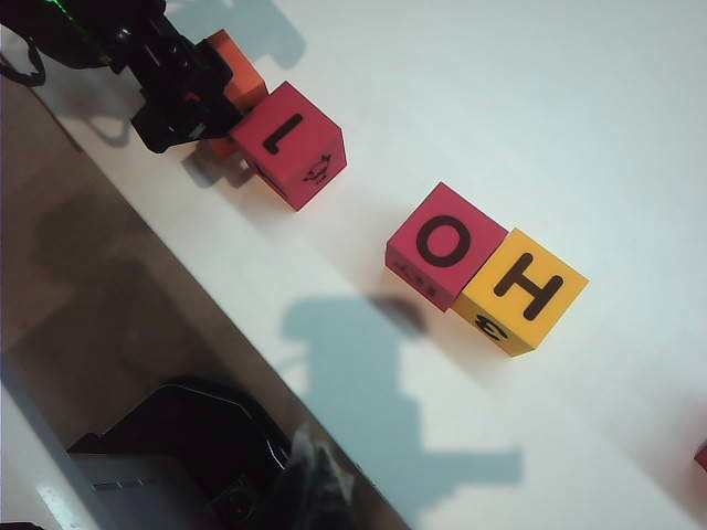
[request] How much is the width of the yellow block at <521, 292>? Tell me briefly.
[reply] A gripper closing on the yellow block at <521, 292> needs an opening of about 4.8 centimeters.
